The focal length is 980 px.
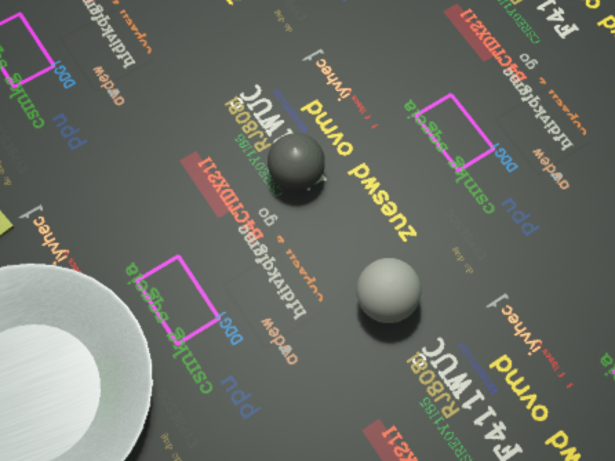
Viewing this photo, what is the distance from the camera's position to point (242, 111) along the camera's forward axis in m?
0.722

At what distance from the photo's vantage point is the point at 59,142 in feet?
2.348

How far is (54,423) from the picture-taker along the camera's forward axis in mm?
637

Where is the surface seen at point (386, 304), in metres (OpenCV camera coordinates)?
(0.051, 0.047, 0.625)

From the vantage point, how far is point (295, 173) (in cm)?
66.6

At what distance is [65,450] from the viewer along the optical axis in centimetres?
63.0

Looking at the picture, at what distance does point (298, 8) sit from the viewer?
0.754 m

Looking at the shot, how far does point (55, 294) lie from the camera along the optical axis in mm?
658

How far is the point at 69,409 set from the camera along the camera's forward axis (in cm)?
64.0

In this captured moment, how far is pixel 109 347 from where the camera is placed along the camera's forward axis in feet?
2.126
